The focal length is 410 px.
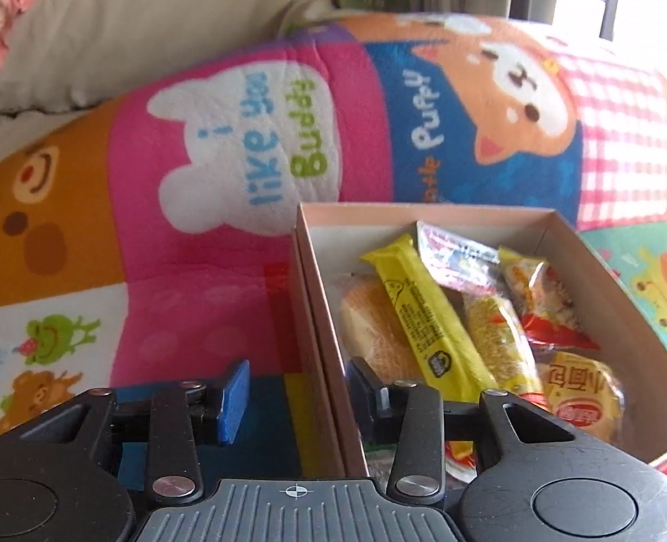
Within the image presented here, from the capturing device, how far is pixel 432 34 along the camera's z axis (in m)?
0.32

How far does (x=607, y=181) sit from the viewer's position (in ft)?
1.14

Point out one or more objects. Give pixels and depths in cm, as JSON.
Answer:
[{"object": "grey cushion", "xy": [100, 40], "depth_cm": 64.3}, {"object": "yellow bar", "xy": [421, 316], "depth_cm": 21.0}, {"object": "box", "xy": [426, 211], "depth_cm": 24.9}]

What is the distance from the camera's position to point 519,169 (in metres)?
0.31

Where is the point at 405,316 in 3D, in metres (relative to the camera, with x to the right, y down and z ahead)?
(0.039, 0.024, 0.216)

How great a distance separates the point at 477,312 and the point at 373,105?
16.5 cm

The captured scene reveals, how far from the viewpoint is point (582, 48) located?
0.35m

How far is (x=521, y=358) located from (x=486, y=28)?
0.33m

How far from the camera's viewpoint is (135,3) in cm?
64.0

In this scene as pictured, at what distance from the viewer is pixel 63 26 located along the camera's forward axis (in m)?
0.60

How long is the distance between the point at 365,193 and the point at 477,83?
14.2cm

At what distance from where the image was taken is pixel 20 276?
241 millimetres

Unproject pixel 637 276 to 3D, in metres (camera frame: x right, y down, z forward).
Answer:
(0.304, 0.006, 0.327)

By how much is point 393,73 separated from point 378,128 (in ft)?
0.17

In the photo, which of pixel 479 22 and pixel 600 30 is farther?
pixel 600 30

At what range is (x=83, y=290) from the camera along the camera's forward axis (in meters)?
0.26

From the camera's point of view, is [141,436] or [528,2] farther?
[528,2]
